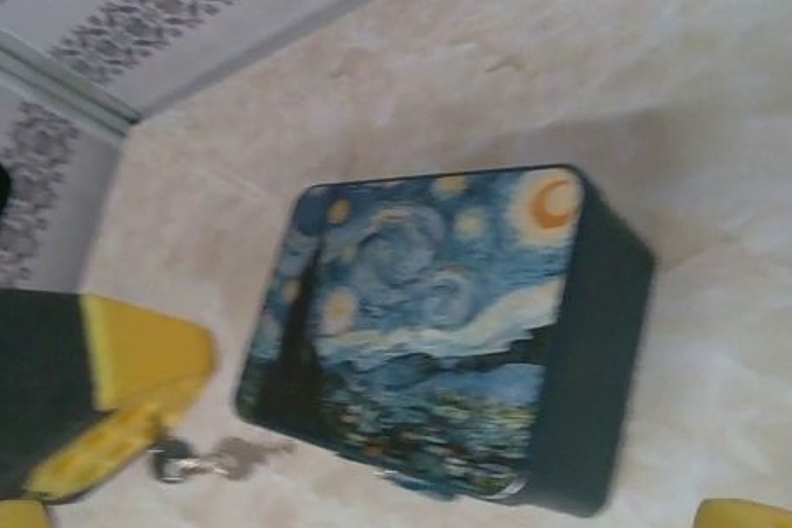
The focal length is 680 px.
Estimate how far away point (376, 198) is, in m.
0.328
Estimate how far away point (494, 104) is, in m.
0.406
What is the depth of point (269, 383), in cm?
33.5
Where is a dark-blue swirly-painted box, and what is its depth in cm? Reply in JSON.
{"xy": [446, 340], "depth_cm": 27.0}
